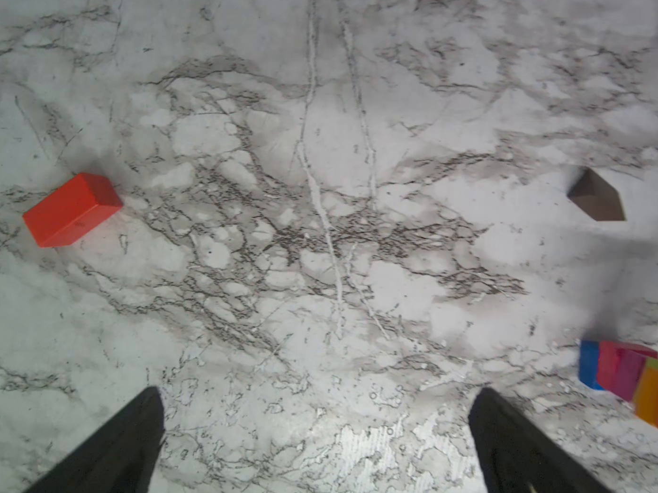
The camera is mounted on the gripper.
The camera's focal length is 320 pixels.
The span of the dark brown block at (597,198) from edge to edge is 0.026 m.
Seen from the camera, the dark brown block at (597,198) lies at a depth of 0.227 m.
